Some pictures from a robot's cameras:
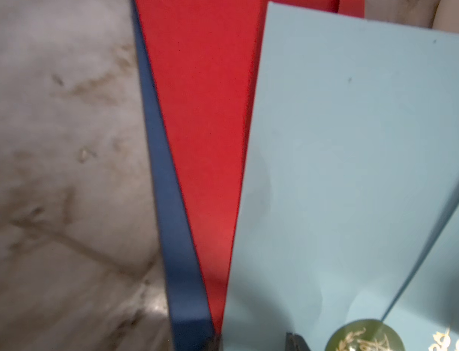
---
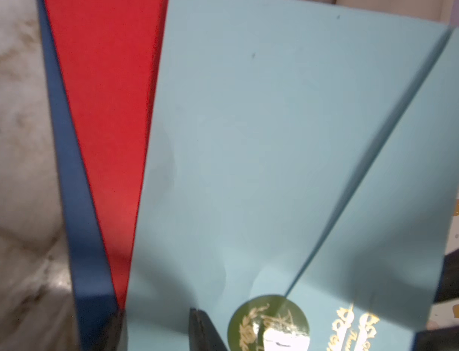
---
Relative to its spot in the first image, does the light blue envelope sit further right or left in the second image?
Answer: left
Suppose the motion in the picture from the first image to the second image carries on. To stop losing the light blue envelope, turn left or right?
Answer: left
